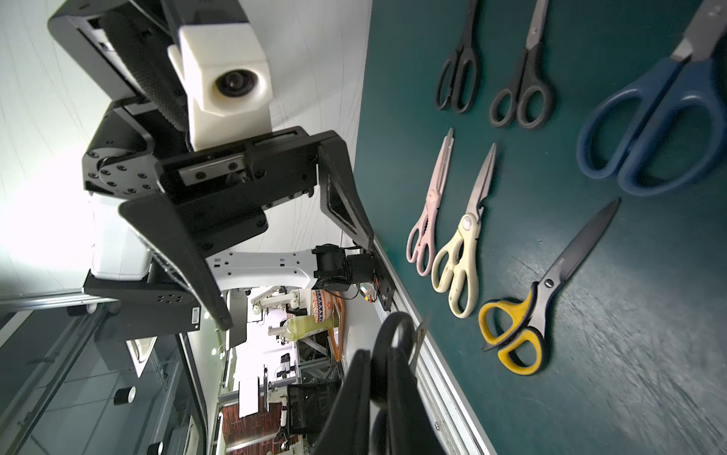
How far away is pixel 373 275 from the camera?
1.836 feet

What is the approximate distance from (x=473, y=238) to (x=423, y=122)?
0.19 m

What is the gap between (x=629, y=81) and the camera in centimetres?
16.5

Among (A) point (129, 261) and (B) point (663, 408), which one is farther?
(A) point (129, 261)

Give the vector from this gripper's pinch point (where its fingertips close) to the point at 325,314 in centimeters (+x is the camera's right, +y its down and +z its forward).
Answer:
(-14.6, 24.3, 79.2)

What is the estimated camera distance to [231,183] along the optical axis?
0.18m

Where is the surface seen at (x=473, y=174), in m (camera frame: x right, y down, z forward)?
(0.121, -0.053, 0.291)

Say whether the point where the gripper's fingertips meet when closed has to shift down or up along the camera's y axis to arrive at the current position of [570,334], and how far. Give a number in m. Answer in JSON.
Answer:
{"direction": "down", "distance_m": 0.029}

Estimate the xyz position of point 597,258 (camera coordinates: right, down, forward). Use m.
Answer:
(0.165, 0.023, 0.182)

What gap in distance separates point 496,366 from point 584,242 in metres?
0.15

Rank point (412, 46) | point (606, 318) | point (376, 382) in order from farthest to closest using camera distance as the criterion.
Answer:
point (412, 46), point (606, 318), point (376, 382)

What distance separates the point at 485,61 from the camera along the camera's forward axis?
0.28 meters

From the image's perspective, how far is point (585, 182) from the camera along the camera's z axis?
0.616 feet

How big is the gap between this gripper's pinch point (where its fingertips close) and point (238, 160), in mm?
152

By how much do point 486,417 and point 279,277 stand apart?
37.0 cm

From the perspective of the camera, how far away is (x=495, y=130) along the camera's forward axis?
26.3 cm

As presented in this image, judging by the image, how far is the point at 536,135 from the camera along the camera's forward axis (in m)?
0.22

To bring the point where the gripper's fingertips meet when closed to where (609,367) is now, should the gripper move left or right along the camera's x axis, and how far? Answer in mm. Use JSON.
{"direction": "right", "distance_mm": 166}

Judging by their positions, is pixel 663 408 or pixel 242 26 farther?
pixel 663 408

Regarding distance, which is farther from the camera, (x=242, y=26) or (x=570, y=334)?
(x=570, y=334)

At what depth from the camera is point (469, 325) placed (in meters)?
0.30

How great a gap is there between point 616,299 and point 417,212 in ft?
0.82

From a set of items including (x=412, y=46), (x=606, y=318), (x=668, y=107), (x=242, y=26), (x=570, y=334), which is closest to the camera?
(x=242, y=26)

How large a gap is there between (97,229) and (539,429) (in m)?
0.48

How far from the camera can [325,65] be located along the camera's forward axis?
637 mm

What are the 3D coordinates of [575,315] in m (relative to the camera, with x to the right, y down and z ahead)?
(0.159, 0.065, 0.194)

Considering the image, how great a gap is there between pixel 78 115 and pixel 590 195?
846 mm
